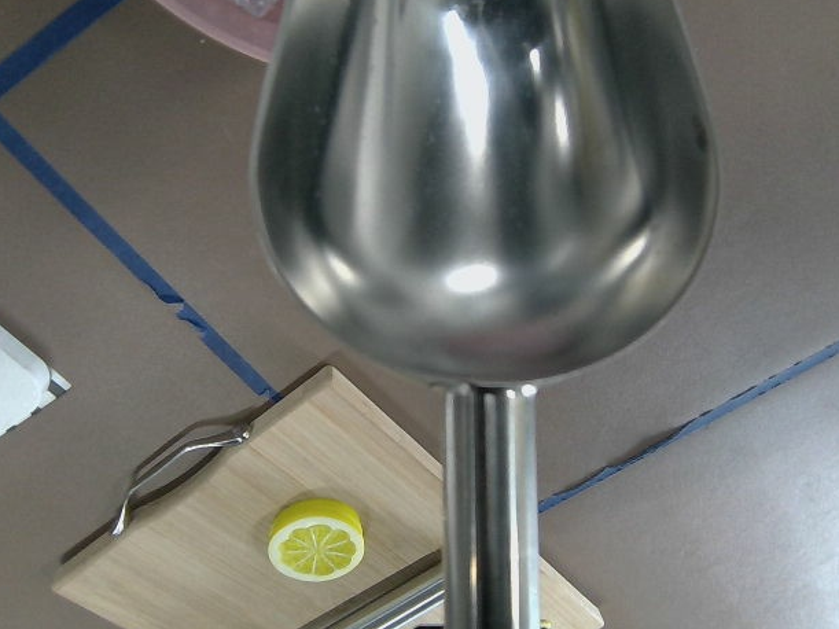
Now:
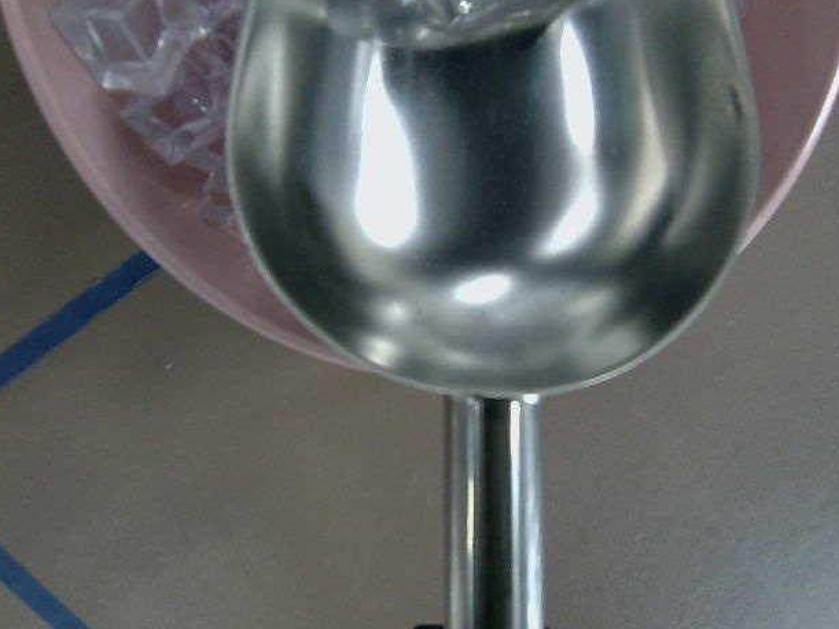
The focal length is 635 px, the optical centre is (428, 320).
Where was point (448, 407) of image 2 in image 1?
on the gripper
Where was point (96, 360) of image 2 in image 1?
[141, 27]
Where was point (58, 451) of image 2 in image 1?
[113, 108]
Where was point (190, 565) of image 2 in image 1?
[224, 218]
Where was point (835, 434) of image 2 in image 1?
[769, 165]
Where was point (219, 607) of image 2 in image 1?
[247, 255]
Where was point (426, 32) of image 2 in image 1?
out of view
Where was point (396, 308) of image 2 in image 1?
moved
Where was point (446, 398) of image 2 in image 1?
on the gripper
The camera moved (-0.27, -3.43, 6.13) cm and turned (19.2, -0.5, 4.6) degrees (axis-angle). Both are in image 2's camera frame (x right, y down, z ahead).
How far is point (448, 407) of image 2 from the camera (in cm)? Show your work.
Same point in image 1: it moves with the camera, so can't triangulate
Depth ≈ 11.7 cm
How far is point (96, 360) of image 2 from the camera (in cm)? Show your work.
Same point in image 1: (141, 27)
Lens distortion: small
Without the rotation = (141, 27) rotated by (-19.2, 0.5, -4.6) degrees = (159, 279)
Shift in y = 279 - 360 = -81 px
Pixels from centre = 279 - 320 = -41 px
Depth = (focal length * move down - pixels from centre * move ahead) / shift = (635 * (-3.43) - (-41) * 6.13) / (-81) = (-2178.05 - (-251.33)) / (-81) = -1926.72 / (-81) = 23.8 cm
